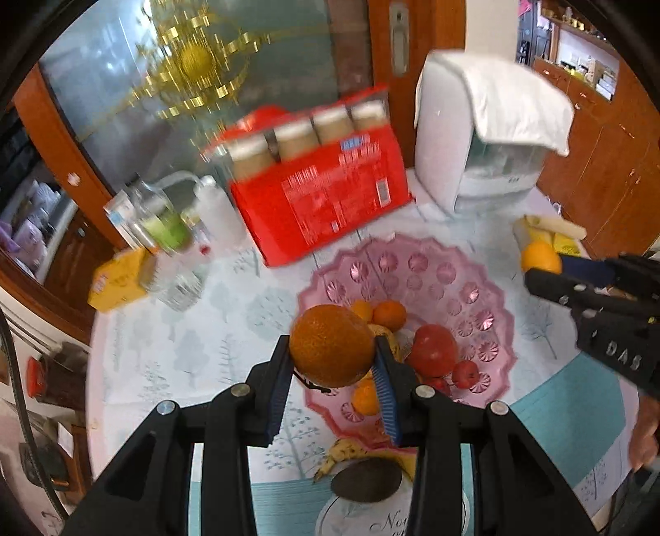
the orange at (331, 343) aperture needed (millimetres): 39
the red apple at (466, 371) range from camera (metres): 0.242
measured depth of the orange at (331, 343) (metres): 0.101
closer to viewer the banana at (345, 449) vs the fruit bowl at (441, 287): banana
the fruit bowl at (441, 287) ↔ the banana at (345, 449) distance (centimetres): 24.9
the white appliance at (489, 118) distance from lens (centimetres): 22.4
